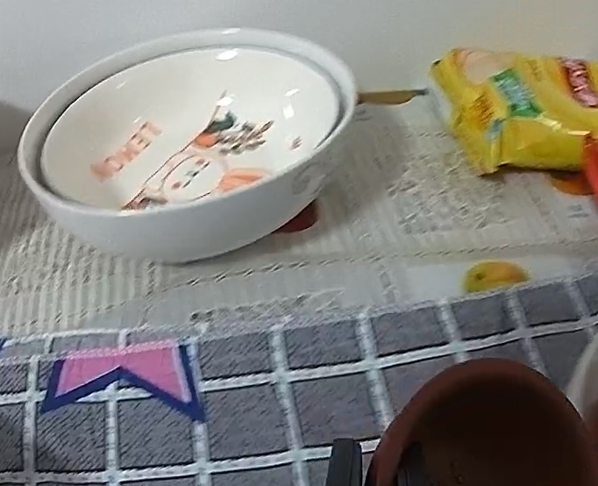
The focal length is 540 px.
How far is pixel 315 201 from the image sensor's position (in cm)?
33.6

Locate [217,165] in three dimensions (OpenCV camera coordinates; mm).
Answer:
(-52, -50, 342)

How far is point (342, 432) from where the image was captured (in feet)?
0.743

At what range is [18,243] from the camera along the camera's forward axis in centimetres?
32.4

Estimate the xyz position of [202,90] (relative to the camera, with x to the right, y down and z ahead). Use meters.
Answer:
(-0.070, -0.110, 0.374)

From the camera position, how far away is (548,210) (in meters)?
0.328

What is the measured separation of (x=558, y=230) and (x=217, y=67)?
10.09 inches

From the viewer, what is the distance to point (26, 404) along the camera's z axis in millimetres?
230

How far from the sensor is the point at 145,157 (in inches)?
13.96

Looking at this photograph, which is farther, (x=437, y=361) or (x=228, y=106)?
(x=228, y=106)

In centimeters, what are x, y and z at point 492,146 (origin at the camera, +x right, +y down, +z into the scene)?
(11.9, -6.3, 32.0)

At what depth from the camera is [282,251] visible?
30.6cm

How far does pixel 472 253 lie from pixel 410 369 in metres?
0.089

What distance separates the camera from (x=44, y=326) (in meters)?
0.277

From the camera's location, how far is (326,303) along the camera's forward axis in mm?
270

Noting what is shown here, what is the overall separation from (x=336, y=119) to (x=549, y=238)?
0.149 meters

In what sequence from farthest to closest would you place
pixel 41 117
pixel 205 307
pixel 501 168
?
pixel 501 168 → pixel 41 117 → pixel 205 307

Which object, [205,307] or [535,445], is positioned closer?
[535,445]

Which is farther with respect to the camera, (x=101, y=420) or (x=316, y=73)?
(x=316, y=73)

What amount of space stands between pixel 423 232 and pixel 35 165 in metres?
0.231

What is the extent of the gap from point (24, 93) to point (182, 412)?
0.957 ft

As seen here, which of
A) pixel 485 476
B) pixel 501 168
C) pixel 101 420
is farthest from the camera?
pixel 501 168

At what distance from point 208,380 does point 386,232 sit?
137mm
